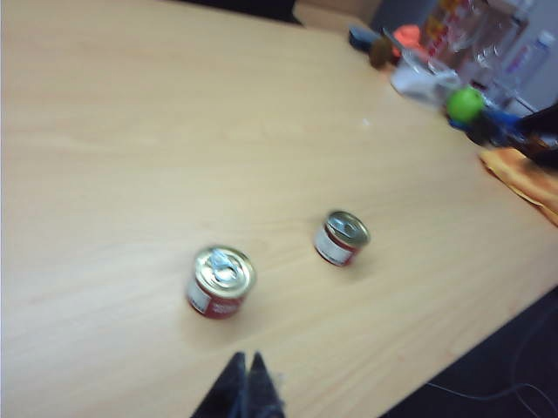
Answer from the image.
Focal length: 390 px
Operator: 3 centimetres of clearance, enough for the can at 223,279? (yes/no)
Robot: No
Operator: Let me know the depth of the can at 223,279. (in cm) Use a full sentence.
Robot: The can at 223,279 lies at roughly 33.3 centimetres from the camera.
